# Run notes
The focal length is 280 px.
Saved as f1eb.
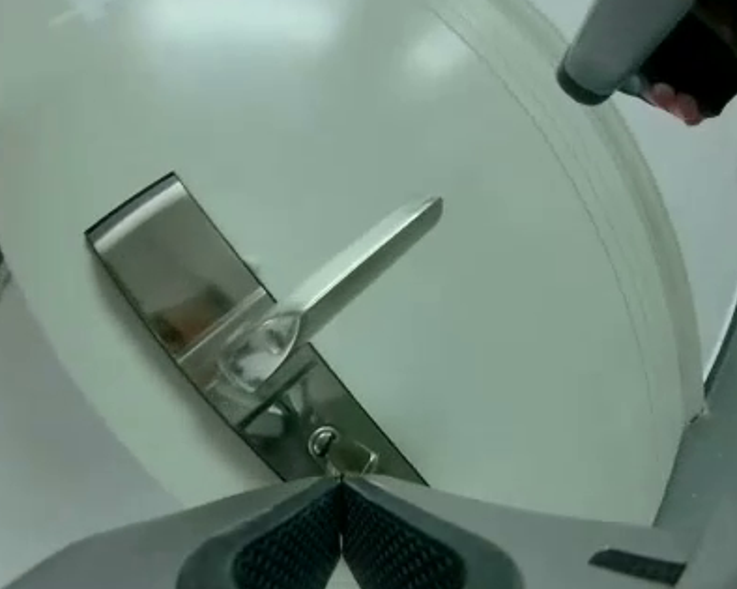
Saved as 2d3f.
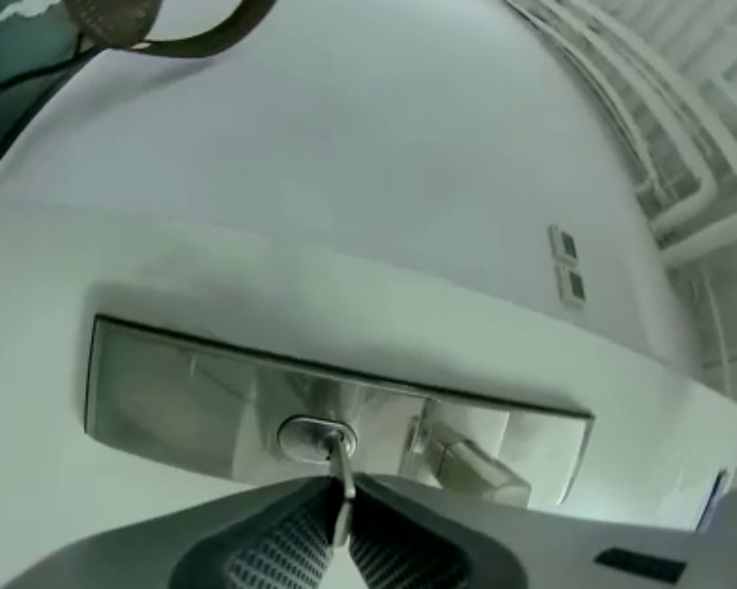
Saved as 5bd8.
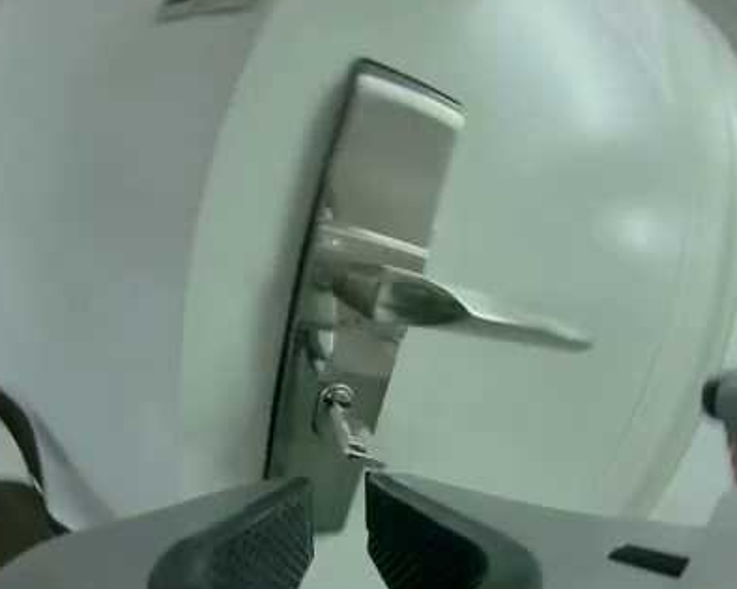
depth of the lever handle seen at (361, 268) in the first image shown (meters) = 0.134
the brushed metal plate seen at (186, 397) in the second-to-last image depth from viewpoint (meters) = 0.109
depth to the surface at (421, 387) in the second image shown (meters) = 0.141
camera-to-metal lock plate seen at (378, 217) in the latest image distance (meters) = 0.150
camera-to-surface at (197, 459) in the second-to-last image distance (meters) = 0.106
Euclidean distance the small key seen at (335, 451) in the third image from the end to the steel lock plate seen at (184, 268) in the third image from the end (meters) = 0.144
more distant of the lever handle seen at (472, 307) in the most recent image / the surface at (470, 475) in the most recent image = surface at (470, 475) in the most recent image
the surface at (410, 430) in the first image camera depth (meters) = 0.190
